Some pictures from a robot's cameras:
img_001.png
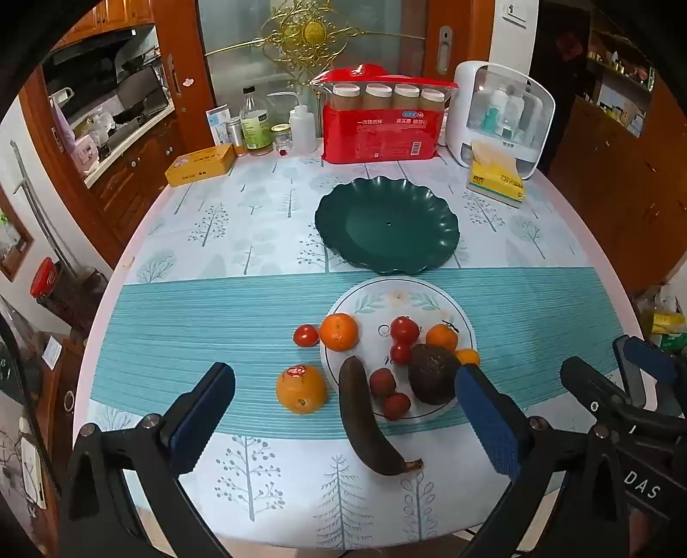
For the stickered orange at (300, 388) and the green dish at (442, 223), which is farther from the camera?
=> The green dish.
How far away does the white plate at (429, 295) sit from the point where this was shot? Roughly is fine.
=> 0.36 m.
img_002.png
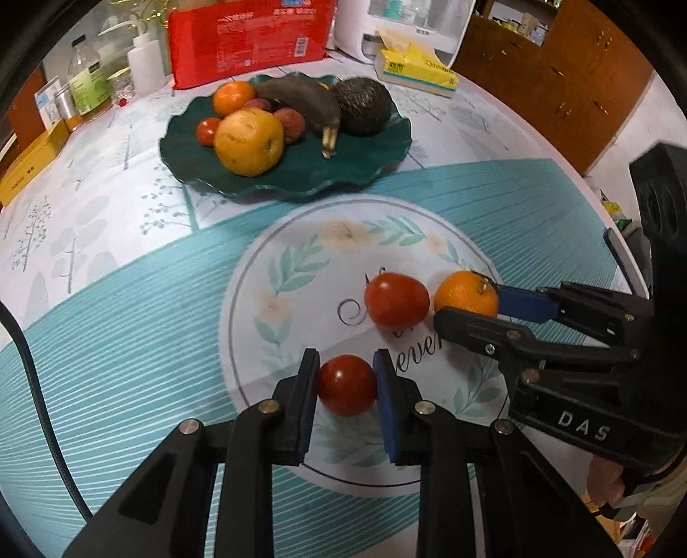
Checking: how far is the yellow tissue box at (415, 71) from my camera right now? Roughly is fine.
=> 0.31 m.
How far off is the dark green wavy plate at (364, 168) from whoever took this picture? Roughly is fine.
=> 0.19 m.
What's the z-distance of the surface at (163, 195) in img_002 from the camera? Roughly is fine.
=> 0.17 m.
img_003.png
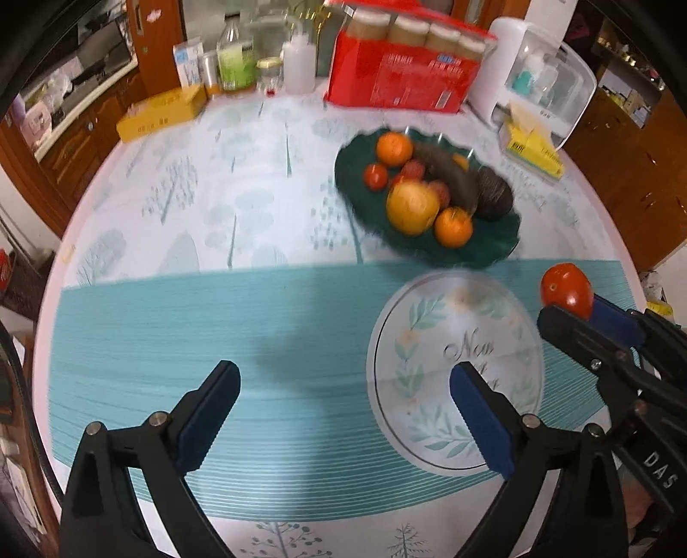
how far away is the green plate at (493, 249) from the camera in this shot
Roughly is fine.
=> 0.26 m.
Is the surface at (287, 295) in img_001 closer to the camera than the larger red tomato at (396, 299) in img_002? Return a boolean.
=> False
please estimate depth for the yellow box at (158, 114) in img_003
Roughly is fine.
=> 0.32 m.
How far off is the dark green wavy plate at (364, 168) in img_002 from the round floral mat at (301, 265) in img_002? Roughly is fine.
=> 0.09 m.
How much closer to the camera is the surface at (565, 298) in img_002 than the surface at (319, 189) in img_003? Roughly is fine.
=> 0.18 m.
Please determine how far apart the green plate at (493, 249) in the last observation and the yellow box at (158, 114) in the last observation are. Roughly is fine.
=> 0.59 m.
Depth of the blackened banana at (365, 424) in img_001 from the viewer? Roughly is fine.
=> 0.24 m.
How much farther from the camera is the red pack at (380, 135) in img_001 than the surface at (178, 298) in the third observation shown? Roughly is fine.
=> 0.29 m.
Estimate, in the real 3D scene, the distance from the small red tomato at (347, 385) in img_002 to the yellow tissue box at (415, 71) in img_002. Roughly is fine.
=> 0.46 m.
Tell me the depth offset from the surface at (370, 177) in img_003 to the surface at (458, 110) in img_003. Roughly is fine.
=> 0.16 m.
